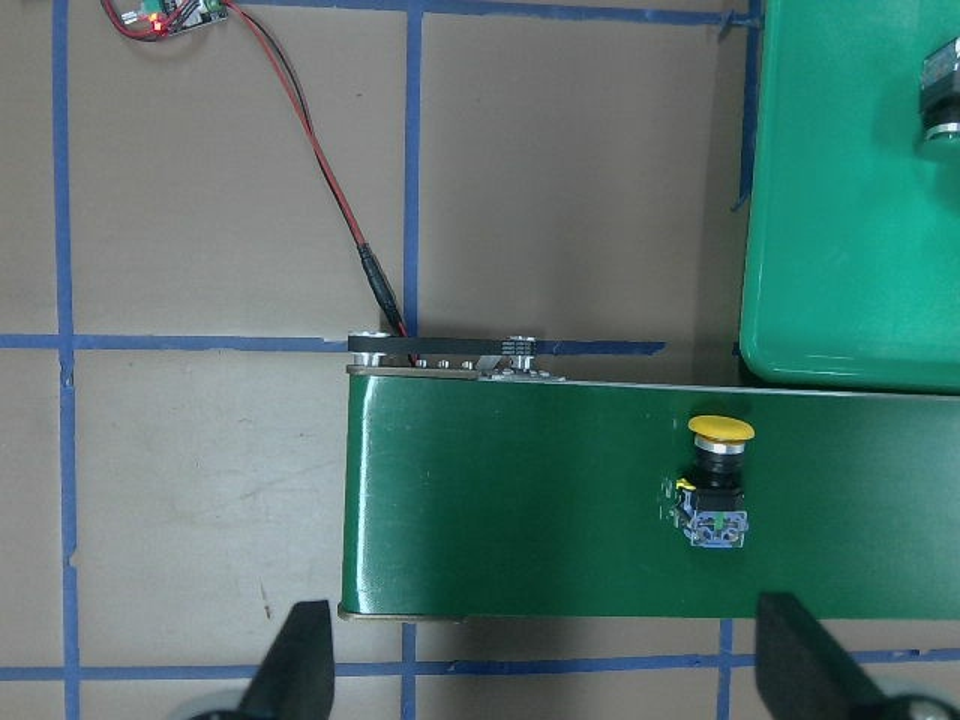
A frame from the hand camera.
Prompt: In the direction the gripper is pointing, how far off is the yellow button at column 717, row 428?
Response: 27.0 centimetres

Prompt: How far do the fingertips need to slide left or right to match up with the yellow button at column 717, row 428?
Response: Right 12.9 centimetres

